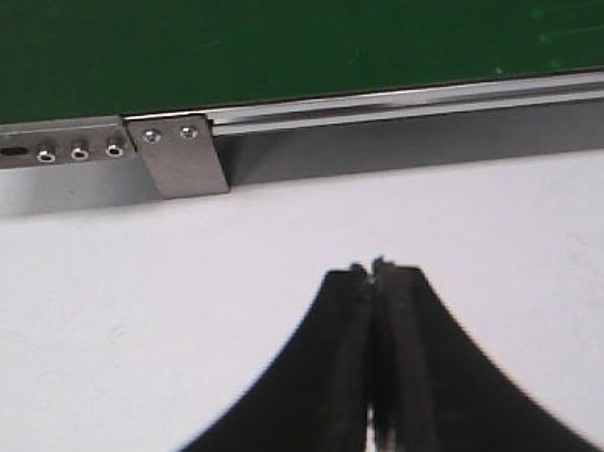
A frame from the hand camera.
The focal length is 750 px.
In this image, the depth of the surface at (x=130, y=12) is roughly 35.3 cm.
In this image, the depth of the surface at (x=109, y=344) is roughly 35.7 cm.
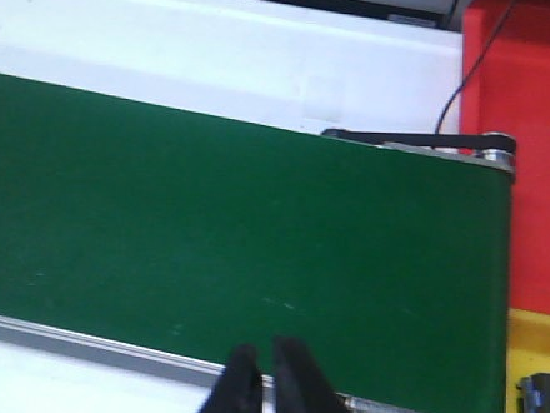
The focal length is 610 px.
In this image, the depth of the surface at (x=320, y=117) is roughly 46.6 cm.
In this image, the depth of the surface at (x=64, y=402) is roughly 36.6 cm.
